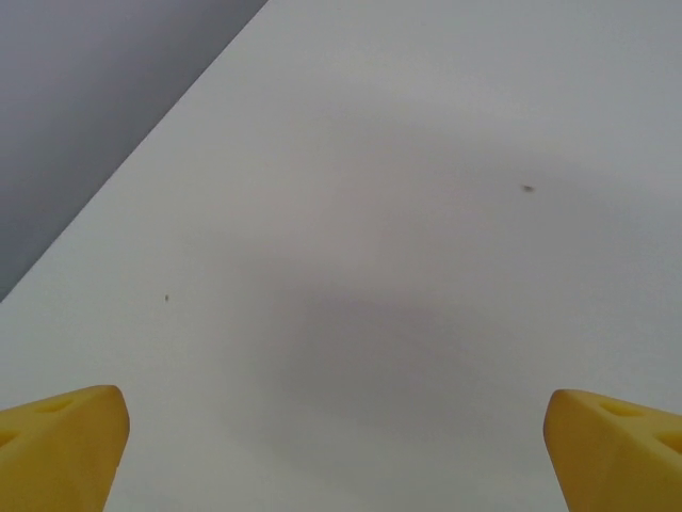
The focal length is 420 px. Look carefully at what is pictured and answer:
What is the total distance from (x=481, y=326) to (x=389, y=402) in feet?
0.176

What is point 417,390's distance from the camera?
0.179 metres

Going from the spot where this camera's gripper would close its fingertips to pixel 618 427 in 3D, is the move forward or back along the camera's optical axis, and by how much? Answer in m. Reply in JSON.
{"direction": "back", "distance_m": 0.021}

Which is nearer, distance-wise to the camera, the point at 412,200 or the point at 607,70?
the point at 412,200

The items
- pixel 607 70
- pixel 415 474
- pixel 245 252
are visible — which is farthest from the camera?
pixel 607 70

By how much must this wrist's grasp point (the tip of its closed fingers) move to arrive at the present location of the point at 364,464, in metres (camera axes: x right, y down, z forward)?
(0.009, 0.049, 0.075)

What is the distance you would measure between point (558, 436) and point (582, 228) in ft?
0.483

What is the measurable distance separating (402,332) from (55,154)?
9.96 inches

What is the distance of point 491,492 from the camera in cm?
15.9

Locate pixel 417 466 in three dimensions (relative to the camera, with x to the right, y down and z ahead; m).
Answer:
(0.032, 0.084, 0.165)

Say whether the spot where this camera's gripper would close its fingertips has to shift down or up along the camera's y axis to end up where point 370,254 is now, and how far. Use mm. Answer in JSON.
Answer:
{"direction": "up", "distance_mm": 35}

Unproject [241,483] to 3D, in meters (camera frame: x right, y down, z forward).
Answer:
(-0.039, 0.093, 0.169)

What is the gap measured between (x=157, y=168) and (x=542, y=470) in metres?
0.250

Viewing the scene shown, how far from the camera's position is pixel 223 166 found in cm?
24.7

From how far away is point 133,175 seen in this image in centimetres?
25.1

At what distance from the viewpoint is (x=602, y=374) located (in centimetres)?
17.4

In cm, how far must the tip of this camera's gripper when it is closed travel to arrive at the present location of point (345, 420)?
9.0

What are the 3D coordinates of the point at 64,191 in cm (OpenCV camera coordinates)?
(-18.5, -4.4, 28.0)

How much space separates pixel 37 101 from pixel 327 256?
0.700 ft

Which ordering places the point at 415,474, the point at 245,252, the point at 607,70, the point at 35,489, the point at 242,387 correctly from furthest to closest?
the point at 607,70
the point at 245,252
the point at 242,387
the point at 415,474
the point at 35,489

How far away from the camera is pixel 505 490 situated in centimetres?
15.9

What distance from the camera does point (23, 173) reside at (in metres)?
0.263

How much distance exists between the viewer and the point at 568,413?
0.086 meters

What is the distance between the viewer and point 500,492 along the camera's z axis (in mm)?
159

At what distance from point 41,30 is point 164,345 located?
20.9 centimetres

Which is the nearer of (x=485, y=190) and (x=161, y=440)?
(x=161, y=440)

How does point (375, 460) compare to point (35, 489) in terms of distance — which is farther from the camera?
point (375, 460)
